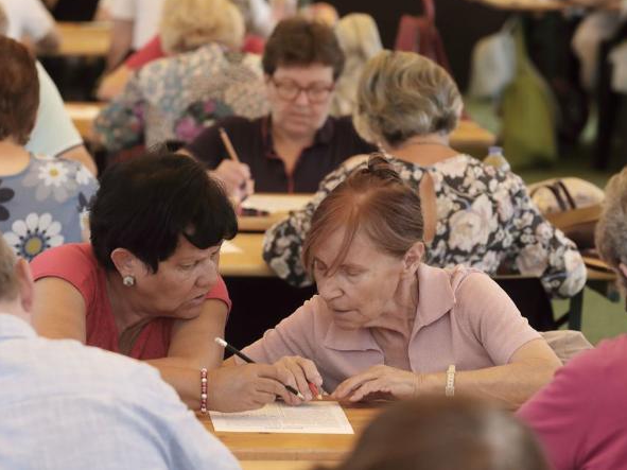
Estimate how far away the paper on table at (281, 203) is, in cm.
732.5
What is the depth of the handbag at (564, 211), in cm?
724.0
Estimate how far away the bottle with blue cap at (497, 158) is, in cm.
695.7
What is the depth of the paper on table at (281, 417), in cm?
414.8
